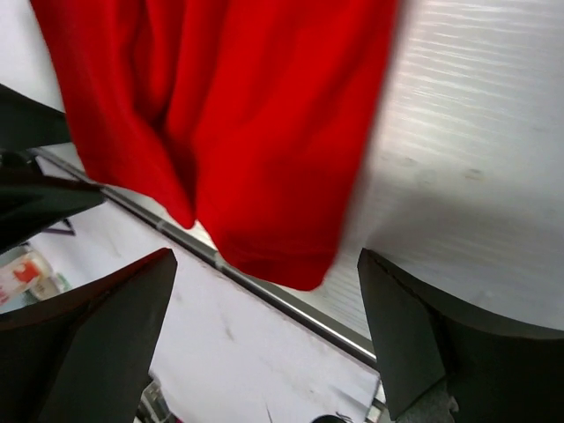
Is the separation between the red cloth at (224, 109) and the tool tip below 2.7 centimeters? -> No.
